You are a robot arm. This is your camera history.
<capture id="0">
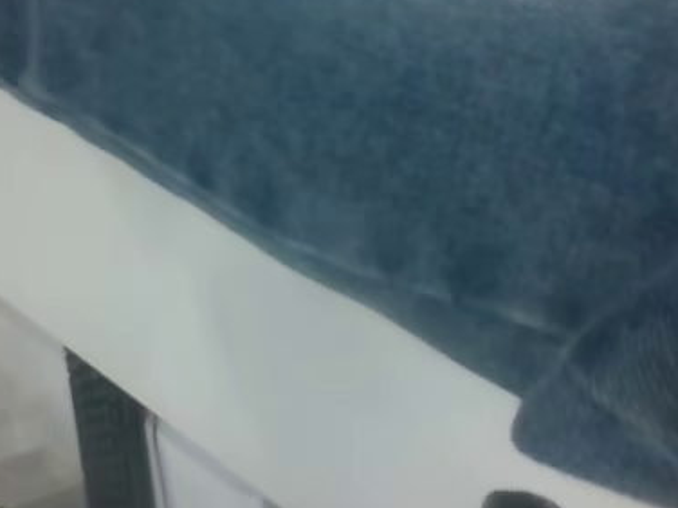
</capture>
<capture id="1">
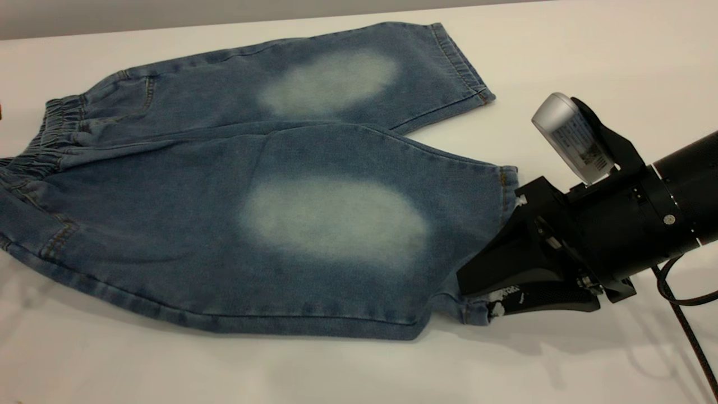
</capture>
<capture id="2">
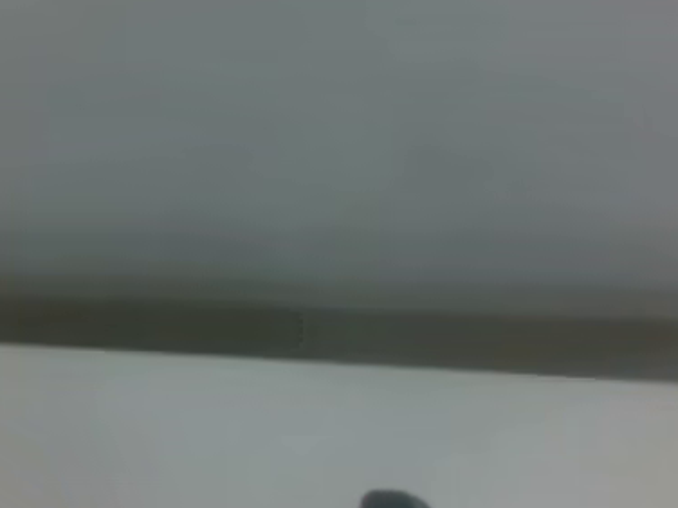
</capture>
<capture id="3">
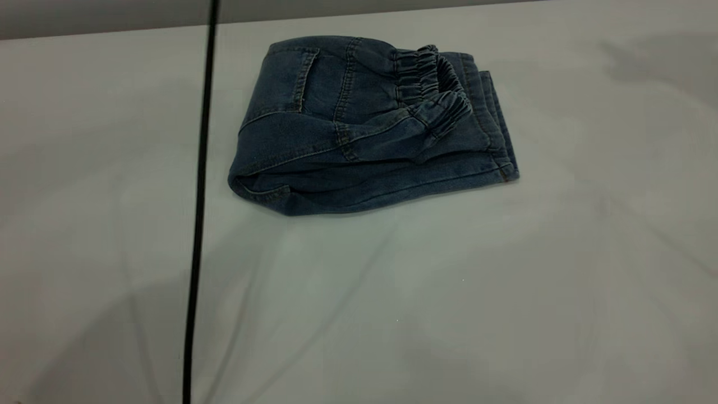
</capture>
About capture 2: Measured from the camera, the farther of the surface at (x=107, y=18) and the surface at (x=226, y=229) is the surface at (x=226, y=229).
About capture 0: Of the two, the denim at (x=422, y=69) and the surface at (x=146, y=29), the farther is the surface at (x=146, y=29).
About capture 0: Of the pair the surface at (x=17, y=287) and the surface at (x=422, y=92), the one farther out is the surface at (x=17, y=287).
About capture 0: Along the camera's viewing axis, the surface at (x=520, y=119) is one hundred sixty-one millimetres out.
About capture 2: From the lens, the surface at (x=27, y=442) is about six hundred twenty-eight millimetres away.
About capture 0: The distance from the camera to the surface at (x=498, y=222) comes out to one hundred sixty-nine millimetres.
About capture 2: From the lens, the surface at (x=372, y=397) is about six hundred ten millimetres away.
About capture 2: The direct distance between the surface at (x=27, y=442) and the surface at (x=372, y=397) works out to two hundred three millimetres.
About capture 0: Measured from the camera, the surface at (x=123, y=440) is one thousand eleven millimetres away.
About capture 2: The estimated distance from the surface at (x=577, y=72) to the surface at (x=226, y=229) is two hundred thirty-one millimetres.
